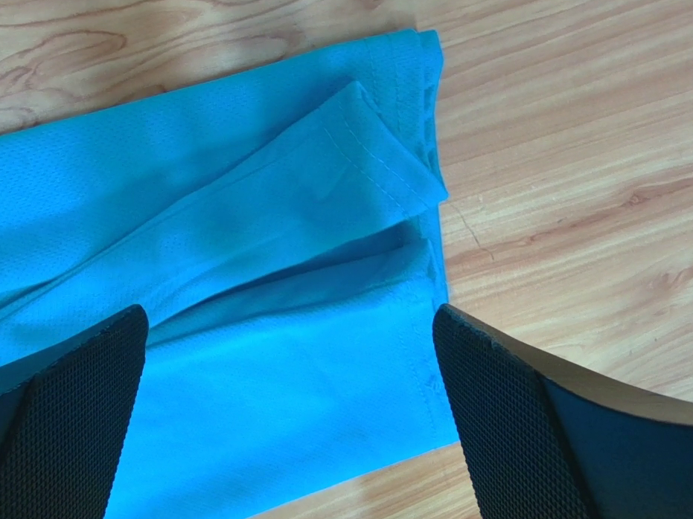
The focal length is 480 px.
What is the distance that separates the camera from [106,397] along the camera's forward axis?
112 millimetres

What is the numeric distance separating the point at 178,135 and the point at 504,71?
12.4 cm

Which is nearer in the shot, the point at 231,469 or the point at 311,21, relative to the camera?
the point at 311,21

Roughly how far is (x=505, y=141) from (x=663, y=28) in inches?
3.00

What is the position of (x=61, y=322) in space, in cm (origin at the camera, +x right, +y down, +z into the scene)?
(-10.6, 2.3, 16.8)

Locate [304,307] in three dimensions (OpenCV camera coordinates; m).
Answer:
(-0.017, 0.019, 0.195)

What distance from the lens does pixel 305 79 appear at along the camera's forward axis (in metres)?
0.16

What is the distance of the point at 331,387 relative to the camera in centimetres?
22.5

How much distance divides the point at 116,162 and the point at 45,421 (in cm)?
9.5

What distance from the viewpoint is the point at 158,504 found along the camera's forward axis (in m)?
0.22

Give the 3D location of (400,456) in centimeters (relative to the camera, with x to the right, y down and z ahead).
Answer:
(2.8, 10.4, 25.7)

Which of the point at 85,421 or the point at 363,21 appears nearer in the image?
the point at 85,421

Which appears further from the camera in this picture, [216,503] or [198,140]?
[216,503]

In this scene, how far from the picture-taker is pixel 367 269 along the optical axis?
0.20 m

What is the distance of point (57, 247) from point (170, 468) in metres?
0.12

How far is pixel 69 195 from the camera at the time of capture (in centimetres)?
15.2

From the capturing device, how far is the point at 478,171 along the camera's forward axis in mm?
203

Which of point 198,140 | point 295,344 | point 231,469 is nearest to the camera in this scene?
point 198,140

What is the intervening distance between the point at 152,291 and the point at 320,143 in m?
0.08

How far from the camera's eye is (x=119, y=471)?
20.6 centimetres

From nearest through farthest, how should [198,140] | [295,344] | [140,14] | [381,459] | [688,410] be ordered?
[688,410]
[140,14]
[198,140]
[295,344]
[381,459]

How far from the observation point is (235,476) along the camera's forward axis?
229 mm

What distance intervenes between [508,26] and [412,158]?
62 mm
